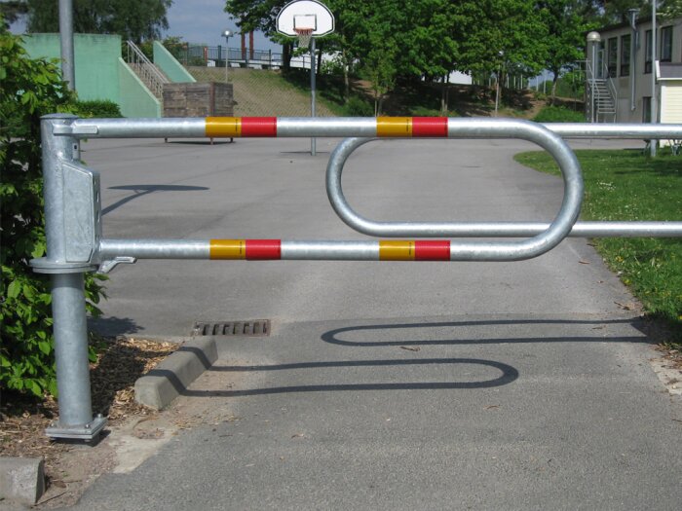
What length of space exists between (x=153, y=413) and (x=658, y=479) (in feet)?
8.30

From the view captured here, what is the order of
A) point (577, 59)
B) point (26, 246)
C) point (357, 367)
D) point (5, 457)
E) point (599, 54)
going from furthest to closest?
point (577, 59) → point (599, 54) → point (357, 367) → point (26, 246) → point (5, 457)

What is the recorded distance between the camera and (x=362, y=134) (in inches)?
162

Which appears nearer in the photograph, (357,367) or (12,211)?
(12,211)

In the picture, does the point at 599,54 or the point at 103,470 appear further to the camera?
the point at 599,54

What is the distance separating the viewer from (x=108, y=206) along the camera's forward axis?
45.5ft

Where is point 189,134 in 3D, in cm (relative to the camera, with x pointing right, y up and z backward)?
(-67, 54, -409)

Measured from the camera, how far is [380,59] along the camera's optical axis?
188 ft

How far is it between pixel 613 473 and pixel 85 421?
2.41 m

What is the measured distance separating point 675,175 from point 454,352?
13484mm

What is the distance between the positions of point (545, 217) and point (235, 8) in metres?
60.5

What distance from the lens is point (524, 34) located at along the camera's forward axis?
64.9 metres

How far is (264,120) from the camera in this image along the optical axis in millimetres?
4117

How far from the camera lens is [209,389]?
532 centimetres

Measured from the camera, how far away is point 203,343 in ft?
19.2

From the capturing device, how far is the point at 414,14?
208 ft

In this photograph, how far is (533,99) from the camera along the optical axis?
69.8m

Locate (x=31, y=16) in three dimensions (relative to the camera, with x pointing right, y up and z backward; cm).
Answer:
(-2459, 1905, -7312)

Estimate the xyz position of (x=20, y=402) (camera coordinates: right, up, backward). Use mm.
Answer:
(-1670, -768, -4801)

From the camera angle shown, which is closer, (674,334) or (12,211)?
(12,211)

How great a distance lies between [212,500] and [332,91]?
63.8 meters

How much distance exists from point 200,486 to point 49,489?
632mm

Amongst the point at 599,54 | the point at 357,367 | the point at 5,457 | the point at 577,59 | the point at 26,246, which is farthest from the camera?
the point at 577,59
